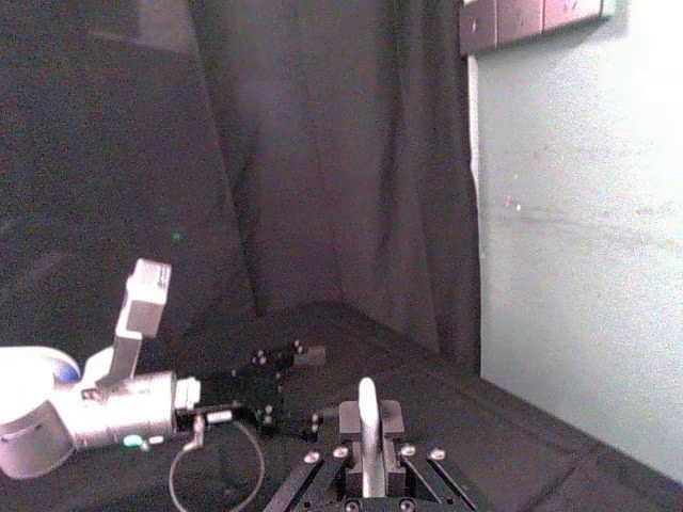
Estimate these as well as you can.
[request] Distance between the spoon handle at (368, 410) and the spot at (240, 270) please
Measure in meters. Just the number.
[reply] 0.738
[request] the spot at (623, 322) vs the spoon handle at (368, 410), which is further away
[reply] spot at (623, 322)
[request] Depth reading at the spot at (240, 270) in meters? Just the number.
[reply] 0.855
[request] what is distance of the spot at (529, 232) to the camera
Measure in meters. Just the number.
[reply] 0.813
